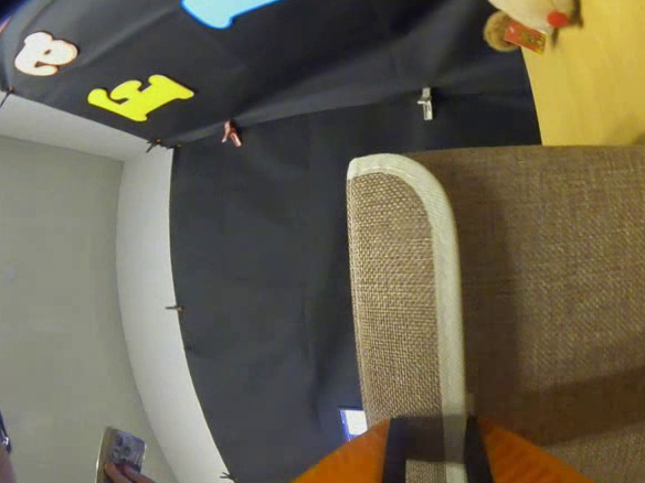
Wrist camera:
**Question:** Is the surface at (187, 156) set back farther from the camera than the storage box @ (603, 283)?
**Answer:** Yes.

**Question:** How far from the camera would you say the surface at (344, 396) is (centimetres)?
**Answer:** 106.6 centimetres or so.

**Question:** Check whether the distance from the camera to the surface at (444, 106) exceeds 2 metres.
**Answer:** No.

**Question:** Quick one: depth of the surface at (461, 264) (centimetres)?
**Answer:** Looks like 11.8 centimetres.

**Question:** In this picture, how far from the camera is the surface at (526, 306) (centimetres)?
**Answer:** It's roughly 11.0 centimetres from the lens.

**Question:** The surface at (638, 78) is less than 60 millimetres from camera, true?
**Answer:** No.

